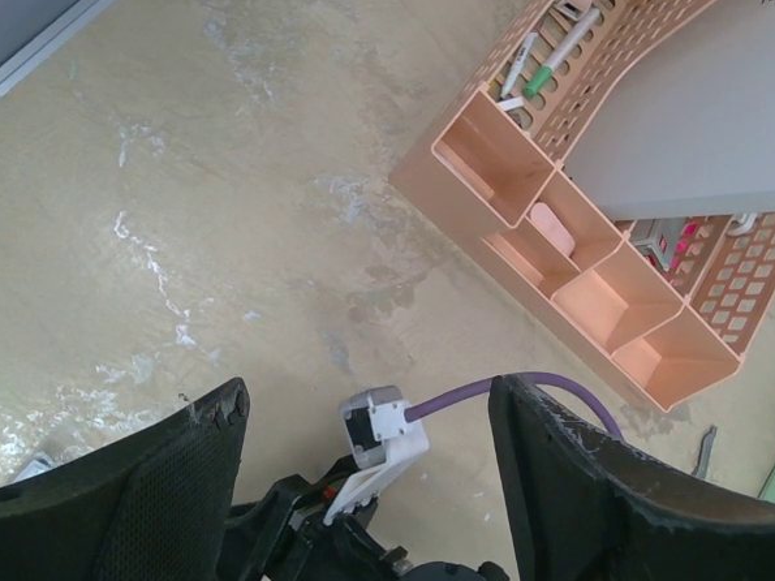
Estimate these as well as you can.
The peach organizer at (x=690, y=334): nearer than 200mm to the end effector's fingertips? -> no
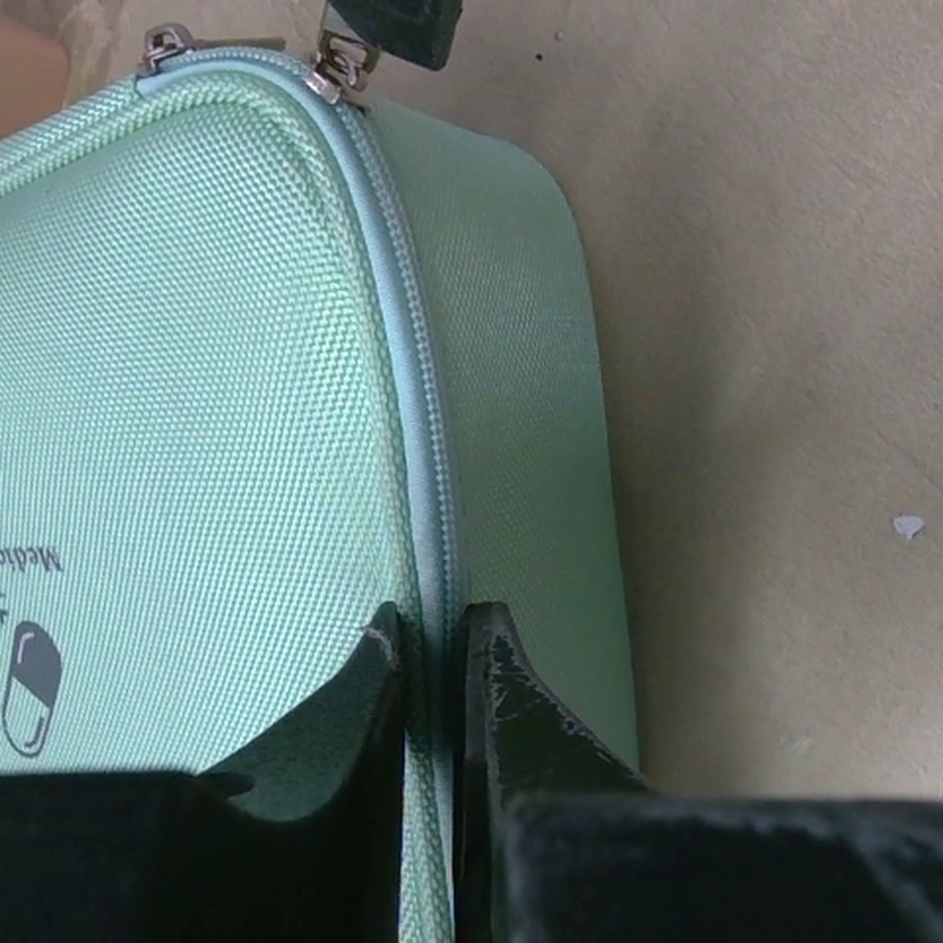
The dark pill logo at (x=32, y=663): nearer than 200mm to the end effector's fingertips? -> yes
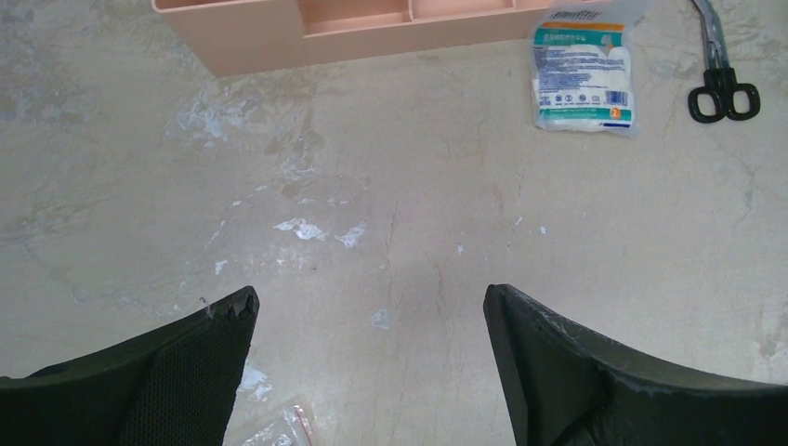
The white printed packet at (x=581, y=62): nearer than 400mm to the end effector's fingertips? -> yes
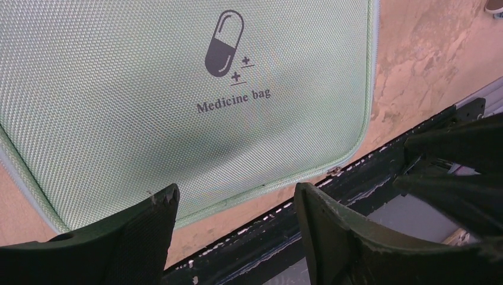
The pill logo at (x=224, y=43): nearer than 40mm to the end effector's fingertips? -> no
